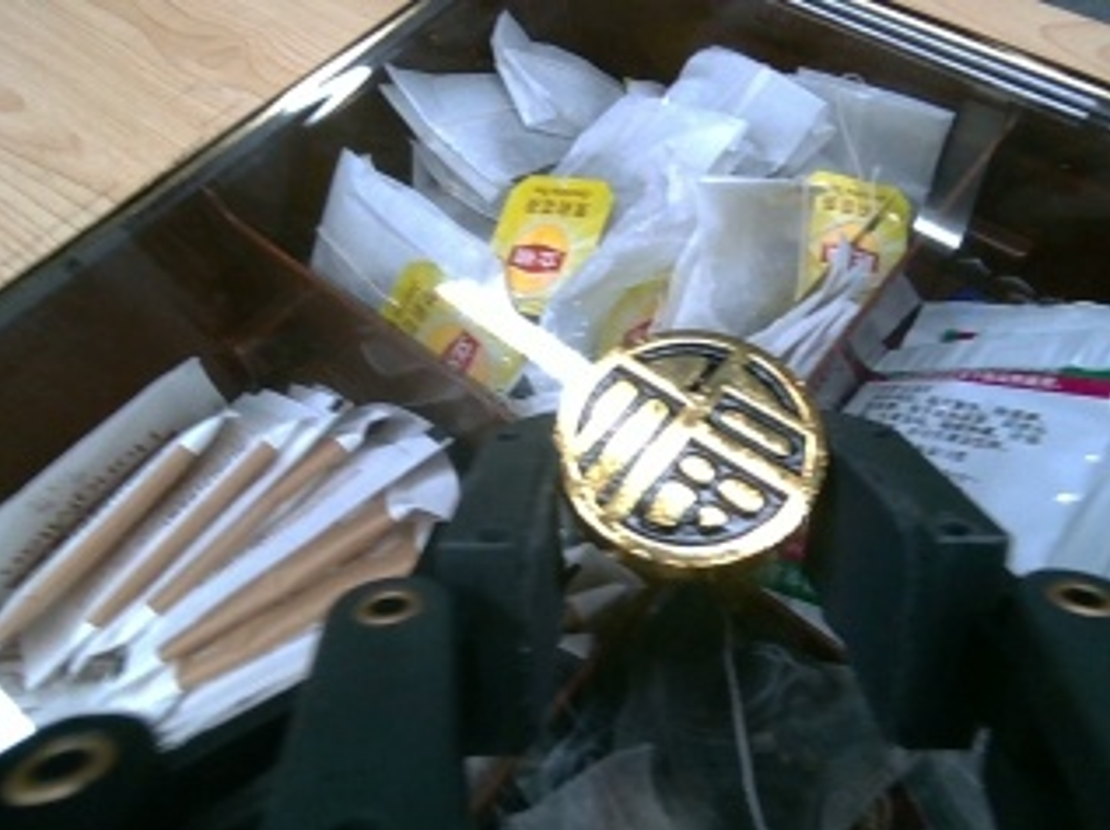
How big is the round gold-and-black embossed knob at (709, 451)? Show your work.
Actual size ≈ 3.2 cm
Endpoints: (558, 451), (824, 451)
Size in the image = 824 − 558 = 266 px
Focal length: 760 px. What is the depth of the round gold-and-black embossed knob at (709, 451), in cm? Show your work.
Depth = focal length × actual size / size in the image = 760 × 3.2 / 266 = 9.1 cm
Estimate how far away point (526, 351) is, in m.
0.149
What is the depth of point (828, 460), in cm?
9.0
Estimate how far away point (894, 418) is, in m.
0.158
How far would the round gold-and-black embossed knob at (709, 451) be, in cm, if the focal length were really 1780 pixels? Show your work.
Depth = focal length × actual size / size in the image = 1780 × 3.2 / 266 = 21.4 cm
